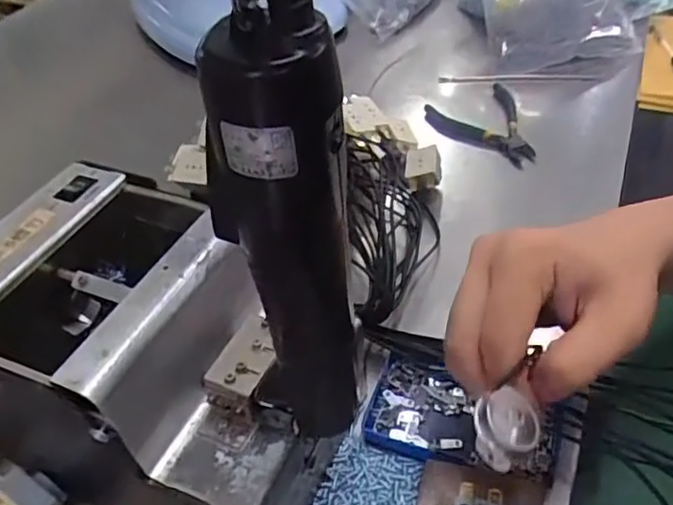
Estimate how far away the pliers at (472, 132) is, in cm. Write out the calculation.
Edges: (426, 121), (513, 95)
Real span parallel to the image plane ≈ 8.6 cm
Span in the image = √((513 − 426)² + (121 − 95)²) = 91 px
Focal length ≈ 610 px
Depth = focal length × real span / span in the image = 610 × 8.6 / 91 = 57.6 cm
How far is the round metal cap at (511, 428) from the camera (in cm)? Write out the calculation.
Edges: (506, 384), (505, 472)
Real span parallel to the image plane ≈ 3.3 cm
Span in the image = √((506 − 505)² + (472 − 384)²) = 88 px
Depth = focal length × real span / span in the image = 610 × 3.3 / 88 = 22.9 cm
